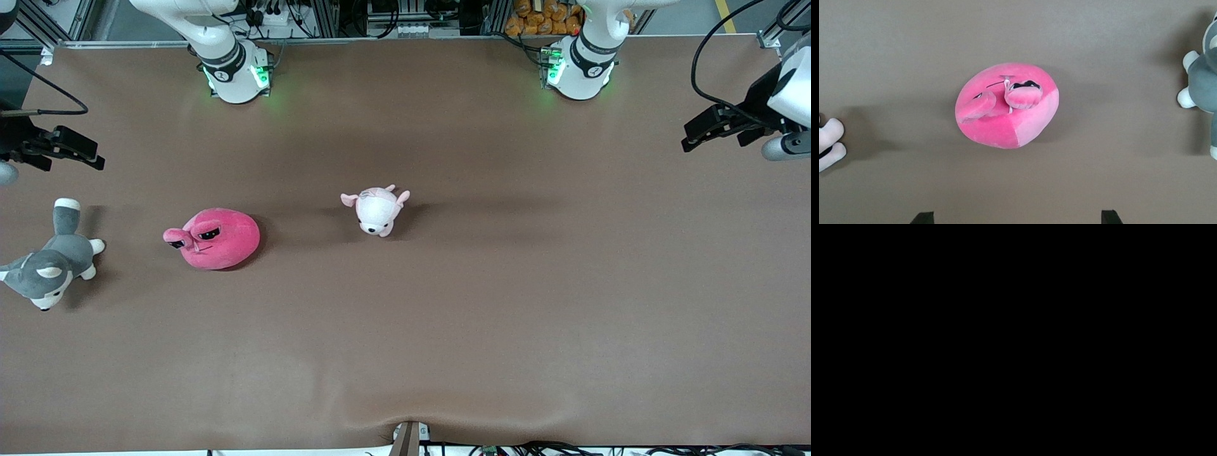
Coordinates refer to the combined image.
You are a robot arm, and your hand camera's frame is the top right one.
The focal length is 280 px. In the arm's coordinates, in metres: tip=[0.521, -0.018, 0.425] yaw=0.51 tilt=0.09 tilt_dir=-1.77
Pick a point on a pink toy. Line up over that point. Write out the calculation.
Pink toy: pixel (1009, 104)
Spot straight below the gripper: (1039, 117)
Offset right in the picture ≈ -0.040 m
Offset up in the picture ≈ 0.026 m
Picture right, in the arm's axes = (cos(yaw), sin(yaw)) = (cos(0.51), sin(0.51)) = (0.873, 0.488)
Picture up, in the arm's axes = (-sin(yaw), cos(yaw)) = (-0.488, 0.873)
Move = offset right · picture right + offset up · picture up = -0.040 · (0.873, 0.488) + 0.026 · (-0.488, 0.873) = (-0.048, 0.003) m
Target = tip + move = (0.521, -0.018) + (-0.048, 0.003) = (0.473, -0.015) m
Distance to move = √((-0.048)² + 0.003²) = 0.048 m
Lined up before moving (within 0.02 m)? 0.048 ≥ 0.02, so no
